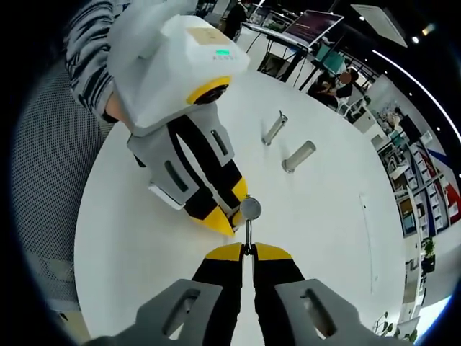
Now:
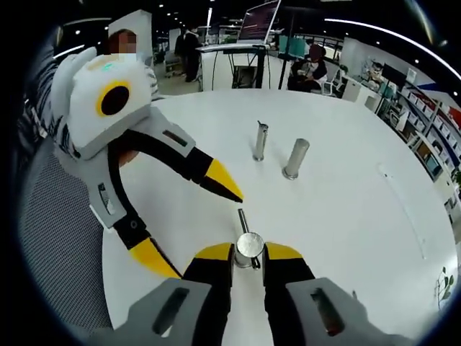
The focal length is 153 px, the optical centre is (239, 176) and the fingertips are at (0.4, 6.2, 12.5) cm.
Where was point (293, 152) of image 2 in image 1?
[298, 150]
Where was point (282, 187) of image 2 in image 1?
[278, 176]
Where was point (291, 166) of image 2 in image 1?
[291, 161]
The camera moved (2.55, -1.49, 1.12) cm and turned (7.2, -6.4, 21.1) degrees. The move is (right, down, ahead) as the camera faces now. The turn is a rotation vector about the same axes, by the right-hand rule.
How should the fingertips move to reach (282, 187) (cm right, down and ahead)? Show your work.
In image 1: (278, 176)
Lens distortion: small
Without the rotation = (278, 176) rotated by (-7.2, 6.4, -21.1) degrees = (297, 177)
Shift in x = 297 − 282 = 15 px
Pixels from centre = 297 − 239 = 58 px
Depth = (focal length × move right − pixels from centre × move ahead) / shift = (153 × 2.55 − 58 × 1.12) / 15 = (390.15 − 64.96) / 15 = 325.19 / 15 = 21.7 cm
Right of the camera = (x − centre x) × depth / focal length = (282 − 239) × 21.7 / 153 = 6.1 cm
Down from the camera = (y − centre y) × depth / focal length = (187 − 176) × 21.7 / 153 = 1.6 cm
Offset = (right, down, depth) − fingertips = (6.1, 1.6, 21.7) − (0.4, 6.2, 12.5) = (5.7, -4.6, 9.2) cm
Between the fingers? no
